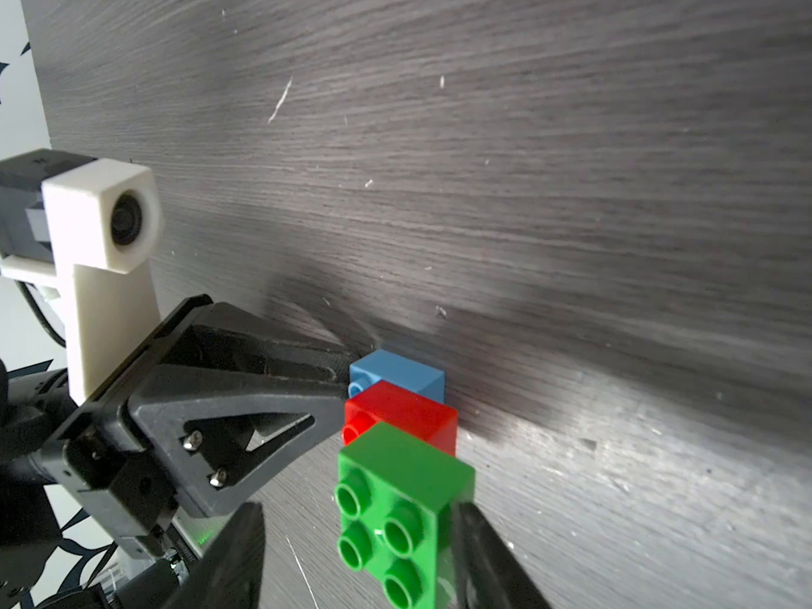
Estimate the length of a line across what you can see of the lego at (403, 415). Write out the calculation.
Actual size ≈ 3.7 cm
Opposite edges: (346, 410), (457, 421)
Size in the image = √((457 − 346)² + (421 − 410)²) = 112 px
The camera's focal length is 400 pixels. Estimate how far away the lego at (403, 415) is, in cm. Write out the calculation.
Distance from the camera = focal length × actual size ÷ size in the image = 400 × 3.7 ÷ 112 = 13.2 cm
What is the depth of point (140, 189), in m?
0.14
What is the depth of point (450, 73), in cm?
12.5
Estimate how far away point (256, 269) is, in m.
0.22
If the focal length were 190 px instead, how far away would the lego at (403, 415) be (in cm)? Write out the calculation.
Distance from the camera = focal length × actual size ÷ size in the image = 190 × 3.7 ÷ 112 = 6.3 cm
